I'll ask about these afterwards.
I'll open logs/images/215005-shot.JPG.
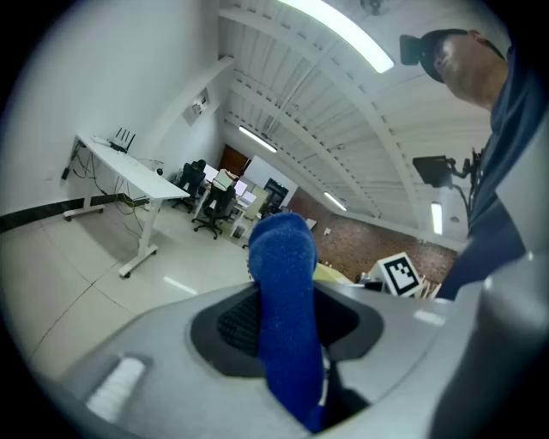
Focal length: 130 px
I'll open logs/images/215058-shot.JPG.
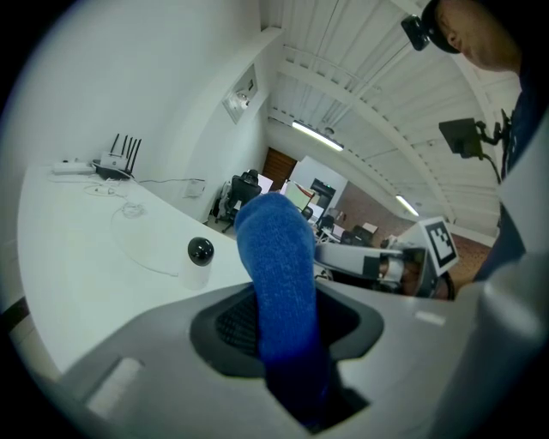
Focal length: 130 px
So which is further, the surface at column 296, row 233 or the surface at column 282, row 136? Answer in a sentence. It would be the surface at column 282, row 136.
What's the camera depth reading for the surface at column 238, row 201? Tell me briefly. 2.0 m, roughly.
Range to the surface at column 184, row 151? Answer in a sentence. I'd say 0.9 m.
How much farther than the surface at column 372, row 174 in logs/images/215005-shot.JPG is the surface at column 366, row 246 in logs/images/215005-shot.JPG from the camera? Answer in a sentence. My estimate is 1.2 m.
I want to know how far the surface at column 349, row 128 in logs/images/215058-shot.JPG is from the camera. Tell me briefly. About 2.2 m.
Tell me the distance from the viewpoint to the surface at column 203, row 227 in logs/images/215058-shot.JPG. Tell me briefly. 0.5 m.
